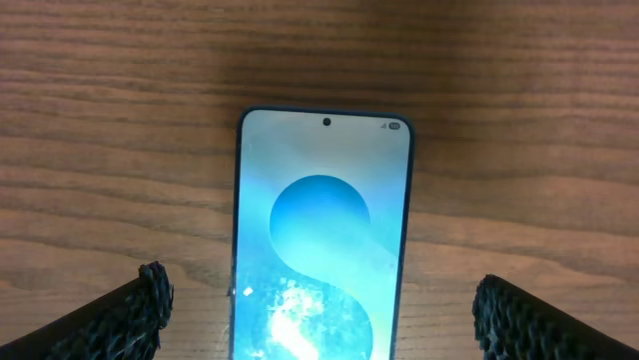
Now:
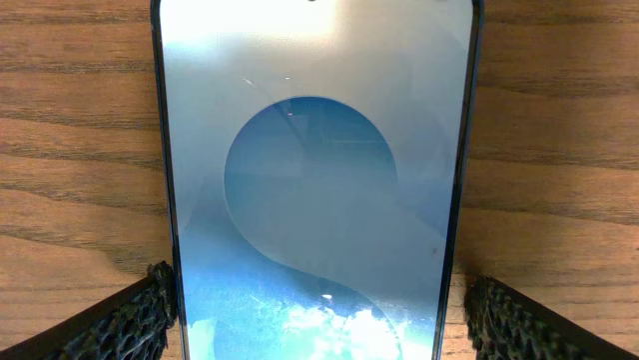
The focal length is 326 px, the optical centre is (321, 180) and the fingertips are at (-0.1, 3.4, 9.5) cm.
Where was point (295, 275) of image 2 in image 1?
[308, 279]
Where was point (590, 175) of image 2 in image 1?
[482, 223]
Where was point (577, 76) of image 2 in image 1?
[470, 168]
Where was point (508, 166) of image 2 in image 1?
[434, 217]
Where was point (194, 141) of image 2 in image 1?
[253, 195]
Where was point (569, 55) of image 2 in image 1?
[464, 157]
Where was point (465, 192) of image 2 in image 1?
[410, 232]
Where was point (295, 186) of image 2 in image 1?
[312, 225]
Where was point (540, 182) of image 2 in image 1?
[454, 227]
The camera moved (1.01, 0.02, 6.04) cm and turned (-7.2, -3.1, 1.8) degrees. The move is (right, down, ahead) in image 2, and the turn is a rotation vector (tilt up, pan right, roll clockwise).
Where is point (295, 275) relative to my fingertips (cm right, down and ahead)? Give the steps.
In image 1: (308, 279)
Lens distortion: small
Corrected for the turn = (308, 279) rotated by (7.2, 3.1, -1.8) degrees = (328, 236)
Shift in y = 236 − 275 = -39 px
Pixels from centre = 236 − 180 = 56 px
Depth = (focal length × move down − pixels from centre × move ahead) / shift = (326 × 0.02 − 56 × 6.04) / (-39) = (6.52 − 338.24) / (-39) = -331.72 / (-39) = 8.5 cm
Right of the camera = (x − centre x) × depth / focal length = (295 − 321) × 8.5 / 326 = -0.7 cm
Down from the camera = (y − centre y) × depth / focal length = (275 − 180) × 8.5 / 326 = 2.5 cm
Offset = (right, down, depth) − fingertips = (-0.7, 2.5, 8.5) − (-0.1, 3.4, 9.5) = (-0.6, -0.9, -1.0) cm
Between the fingers? maybe
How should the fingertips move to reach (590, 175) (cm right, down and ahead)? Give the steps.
In image 1: (482, 223)
Lens distortion: small
Corrected for the turn = (482, 223) rotated by (7.2, 3.1, -1.8) degrees = (504, 177)
Shift in x = 504 − 590 = -86 px
Pixels from centre = 504 − 321 = 183 px
Depth = (focal length × move right − pixels from centre × move ahead) / shift = (326 × 1.01 − 183 × 6.04) / (-86) = (329.26 − 1105.32) / (-86) = -776.06 / (-86) = 9.0 cm
Right of the camera = (x − centre x) × depth / focal length = (590 − 321) × 9.0 / 326 = 7.4 cm
Down from the camera = (y − centre y) × depth / focal length = (175 − 180) × 9.0 / 326 = -0.1 cm
Offset = (right, down, depth) − fingertips = (7.4, -0.1, 9.0) − (-0.1, 3.4, 9.5) = (7.5, -3.5, -0.5) cm
Between the fingers? no
